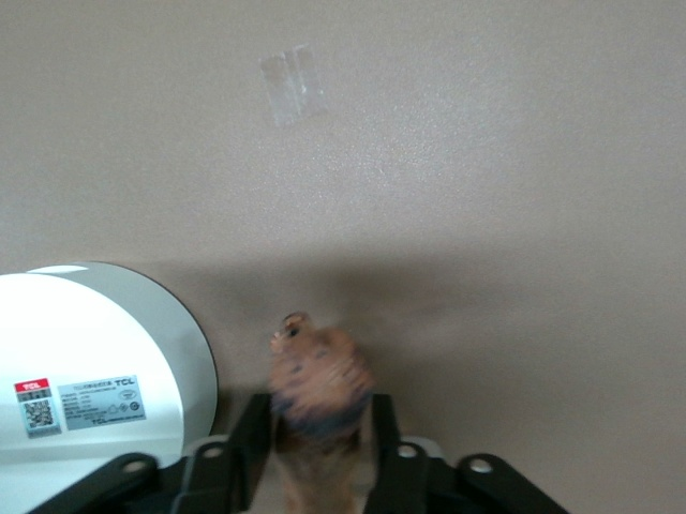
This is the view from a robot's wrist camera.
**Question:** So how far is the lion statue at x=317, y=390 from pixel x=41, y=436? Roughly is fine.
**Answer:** About 5 inches.

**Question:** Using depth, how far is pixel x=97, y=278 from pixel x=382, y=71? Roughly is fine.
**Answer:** About 6 inches.

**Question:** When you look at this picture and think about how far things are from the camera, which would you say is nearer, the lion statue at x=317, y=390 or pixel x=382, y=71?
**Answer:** The lion statue at x=317, y=390.

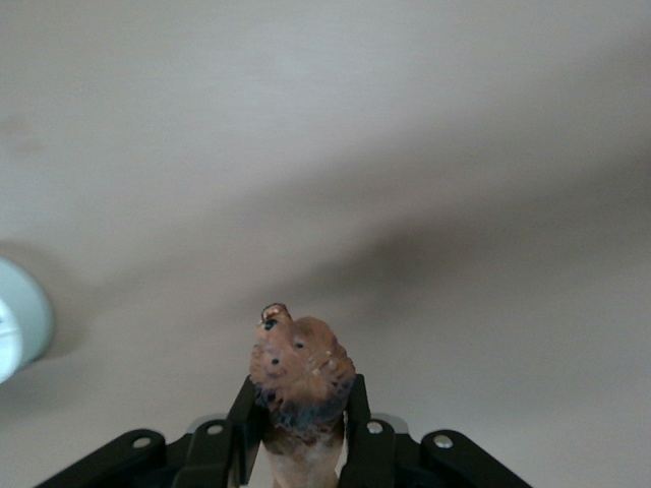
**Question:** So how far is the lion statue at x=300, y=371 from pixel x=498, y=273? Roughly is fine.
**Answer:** About 10 inches.

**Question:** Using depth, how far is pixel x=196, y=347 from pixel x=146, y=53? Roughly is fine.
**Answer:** About 10 inches.

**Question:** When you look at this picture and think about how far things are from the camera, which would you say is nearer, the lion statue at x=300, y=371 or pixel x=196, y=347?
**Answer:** The lion statue at x=300, y=371.

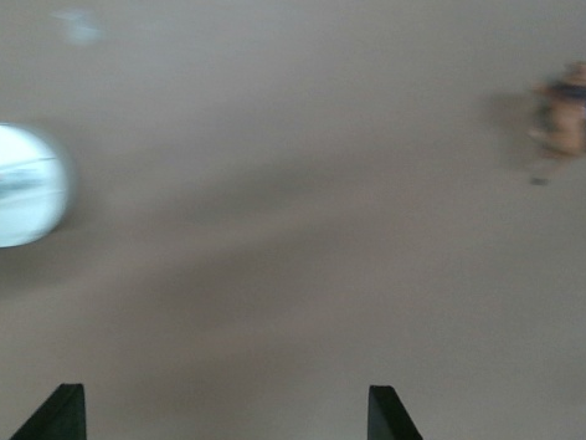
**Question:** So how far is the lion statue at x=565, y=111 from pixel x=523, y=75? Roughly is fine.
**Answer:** About 2 inches.

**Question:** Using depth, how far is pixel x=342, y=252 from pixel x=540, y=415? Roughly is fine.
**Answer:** About 14 inches.

